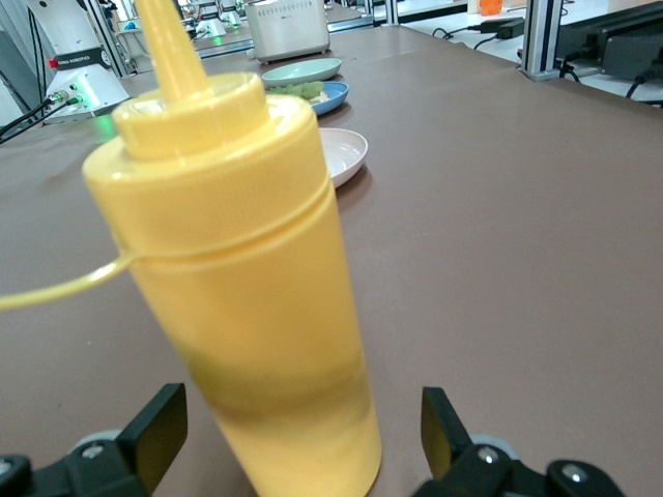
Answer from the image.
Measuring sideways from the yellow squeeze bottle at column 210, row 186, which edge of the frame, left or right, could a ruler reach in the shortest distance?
left
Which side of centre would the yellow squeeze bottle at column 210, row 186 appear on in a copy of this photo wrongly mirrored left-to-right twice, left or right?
left
